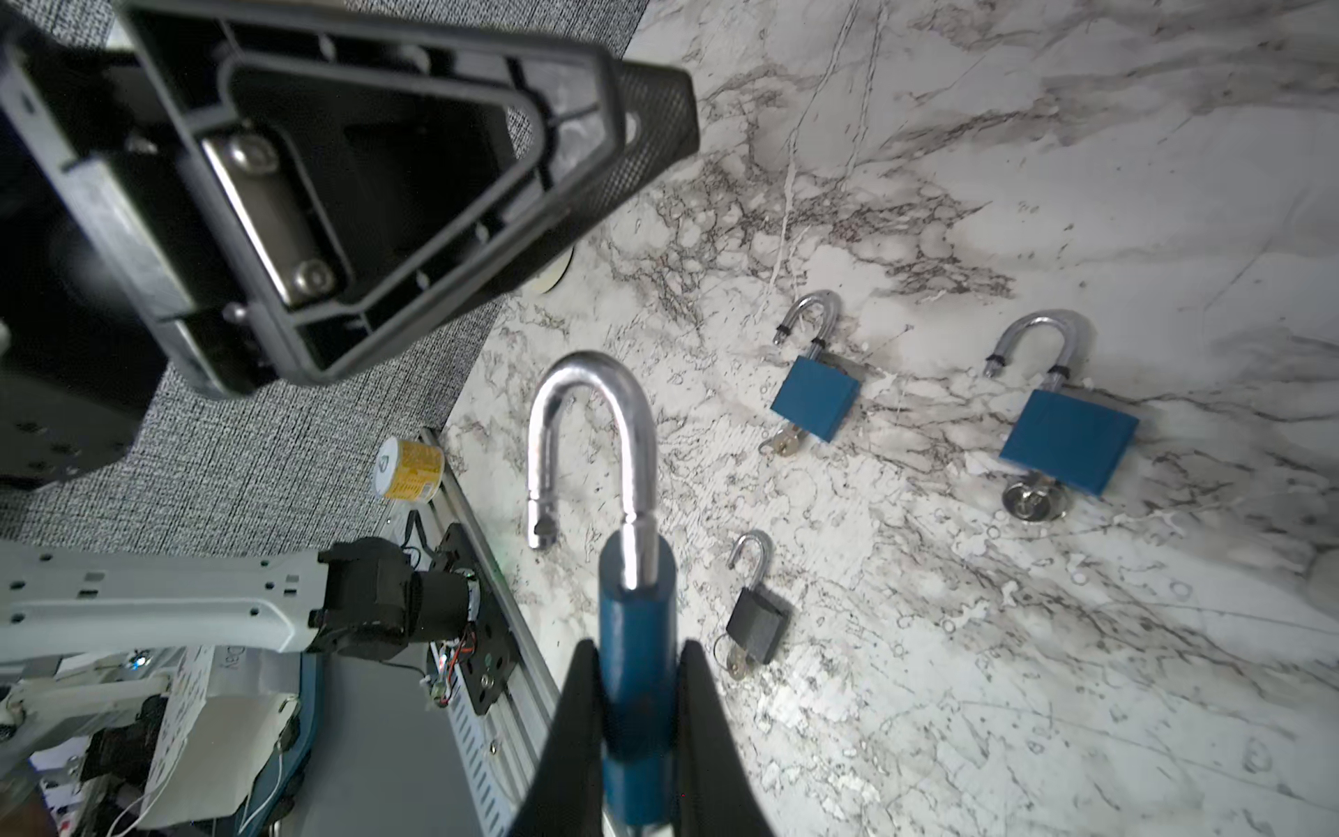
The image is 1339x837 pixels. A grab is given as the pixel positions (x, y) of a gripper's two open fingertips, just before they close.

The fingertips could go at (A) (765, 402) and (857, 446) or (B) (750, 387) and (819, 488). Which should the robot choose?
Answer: A

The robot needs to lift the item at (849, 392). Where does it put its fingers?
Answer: [[776, 436], [855, 359]]

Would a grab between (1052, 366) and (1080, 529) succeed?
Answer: No

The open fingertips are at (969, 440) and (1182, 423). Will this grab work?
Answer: Yes

